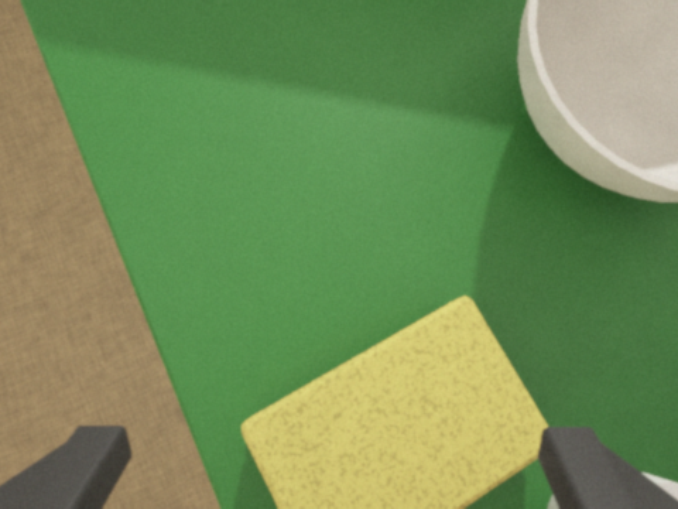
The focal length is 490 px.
the sponge at (401,423) to the bowl at (670,92) straight line ... 7.8 in
the spot at pixel (664,50) depth from viewpoint ... 8.8 in
farther one between the sponge at (401,423) and the bowl at (670,92) ... the bowl
measured depth of the spot at pixel (257,262) ... 7.9 in
lens-to-spot at pixel (62,0) distance ... 8.8 in
3D distance between the spot at pixel (627,123) and the spot at pixel (257,262) ... 7.0 in
the spot at pixel (627,280) depth value ... 8.1 in
